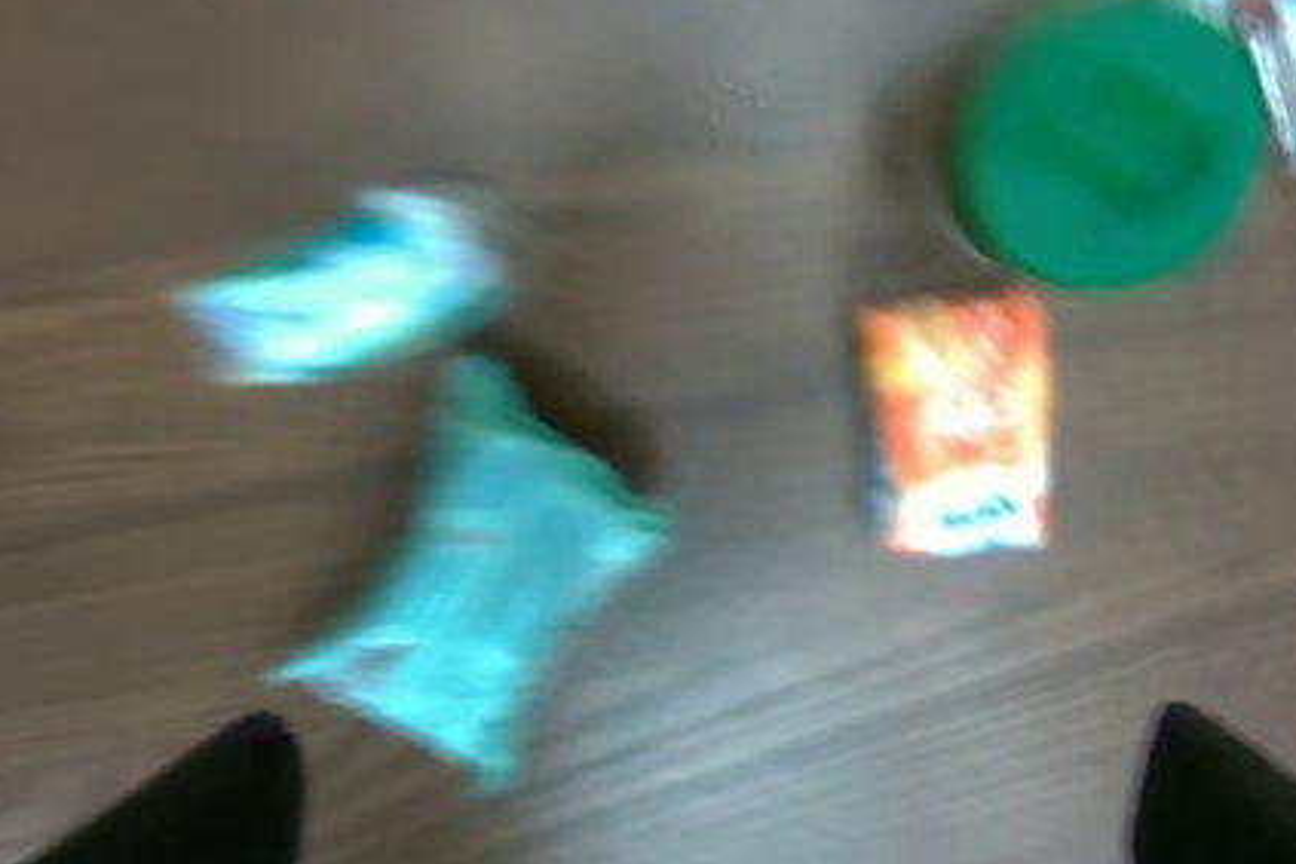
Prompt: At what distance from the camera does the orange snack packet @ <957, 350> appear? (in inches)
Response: 11.3 inches or so.

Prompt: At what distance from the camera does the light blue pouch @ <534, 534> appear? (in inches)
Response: 11.5 inches or so.

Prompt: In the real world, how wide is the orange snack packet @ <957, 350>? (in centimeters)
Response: 5.2 centimeters

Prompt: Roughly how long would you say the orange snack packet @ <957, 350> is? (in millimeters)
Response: Probably 77 millimeters.

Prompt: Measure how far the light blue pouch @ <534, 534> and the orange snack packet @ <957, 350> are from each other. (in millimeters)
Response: About 134 millimeters.

